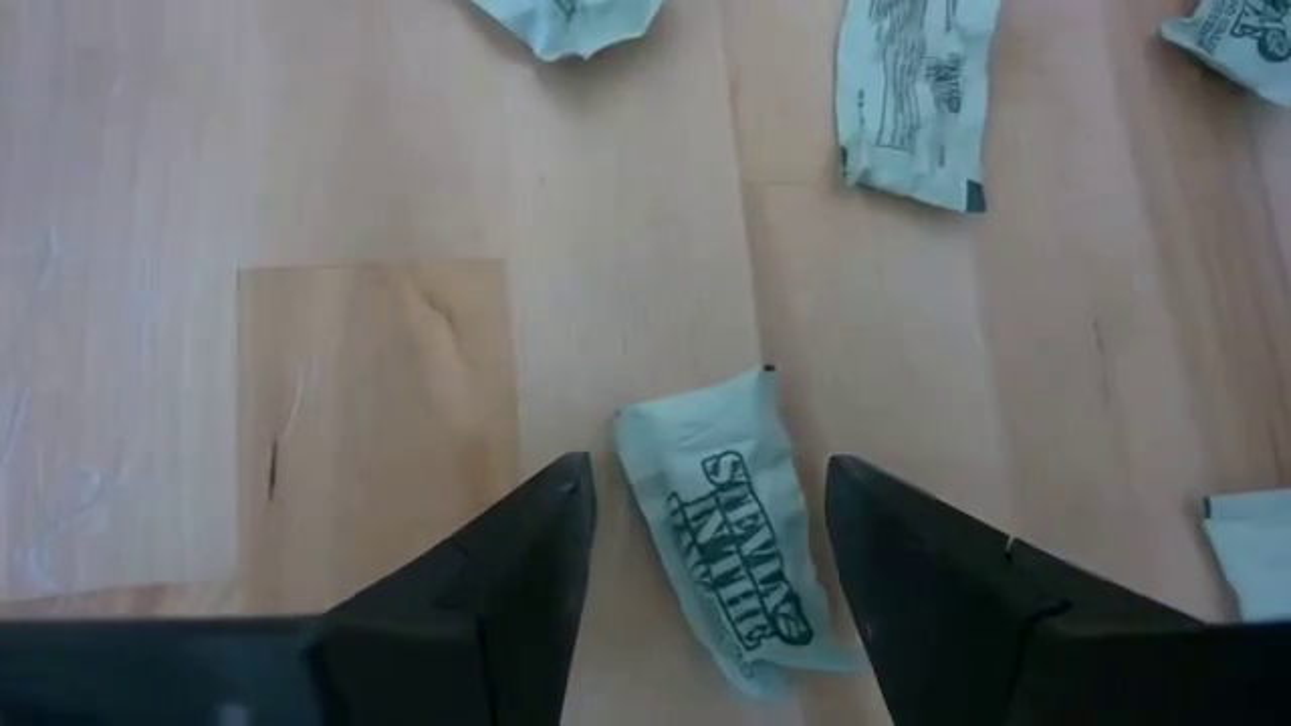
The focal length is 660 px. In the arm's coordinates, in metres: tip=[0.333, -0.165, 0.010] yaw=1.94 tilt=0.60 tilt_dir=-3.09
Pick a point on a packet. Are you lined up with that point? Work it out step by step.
Packet: pixel (727, 555)
Where the gripper would land if lowered vertically: (711, 482)
Offset right in the picture ≈ 0.000 m
Offset up in the picture ≈ -0.012 m
Picture right, in the arm's axes = (cos(yaw), sin(yaw)) = (cos(1.94), sin(1.94)) = (-0.361, 0.933)
Picture up, in the arm's axes = (-sin(yaw), cos(yaw)) = (-0.933, -0.361)
Move = offset right × picture right + offset up × picture up = 0.000 × (-0.361, 0.933) + (-0.012) × (-0.933, -0.361) = (0.011, 0.004) m
Goal = tip + move = (0.333, -0.165) + (0.011, 0.004) = (0.344, -0.161) m
Distance to move = √(0.011² + 0.004²) = 0.012 m
Lined up (within 0.02 m)? 0.012 < 0.02, so yes
